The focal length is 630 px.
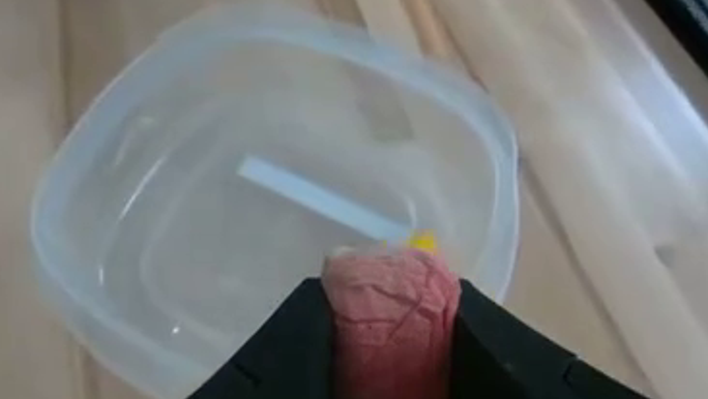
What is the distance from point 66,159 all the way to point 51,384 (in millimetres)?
84

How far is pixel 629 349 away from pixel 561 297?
3.4 cm

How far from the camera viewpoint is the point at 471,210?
0.970 ft

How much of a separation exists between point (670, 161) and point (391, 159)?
0.484 feet

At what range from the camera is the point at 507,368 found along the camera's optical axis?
7.4 centimetres

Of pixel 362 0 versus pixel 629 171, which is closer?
pixel 629 171

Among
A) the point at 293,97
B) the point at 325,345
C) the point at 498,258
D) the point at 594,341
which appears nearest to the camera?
the point at 325,345

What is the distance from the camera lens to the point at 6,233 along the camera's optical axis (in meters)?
0.263

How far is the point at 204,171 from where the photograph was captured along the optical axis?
286 mm

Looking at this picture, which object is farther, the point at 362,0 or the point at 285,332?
the point at 362,0

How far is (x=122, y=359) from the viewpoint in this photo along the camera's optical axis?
0.205 m

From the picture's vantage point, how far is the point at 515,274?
28.1 centimetres

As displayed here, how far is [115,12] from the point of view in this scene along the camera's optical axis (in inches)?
13.44

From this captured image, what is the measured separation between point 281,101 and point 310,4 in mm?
82

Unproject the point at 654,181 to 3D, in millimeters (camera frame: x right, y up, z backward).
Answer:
(152, 9, -319)

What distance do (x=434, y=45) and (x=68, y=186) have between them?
0.703 feet

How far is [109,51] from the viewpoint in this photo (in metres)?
0.326

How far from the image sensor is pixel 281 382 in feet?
0.224

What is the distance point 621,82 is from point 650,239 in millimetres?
102

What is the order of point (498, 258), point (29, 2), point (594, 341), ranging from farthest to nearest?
point (29, 2)
point (594, 341)
point (498, 258)

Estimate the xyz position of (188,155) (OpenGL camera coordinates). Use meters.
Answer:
(-0.077, 0.020, -0.290)

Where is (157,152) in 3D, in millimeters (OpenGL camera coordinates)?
(-90, 22, -286)
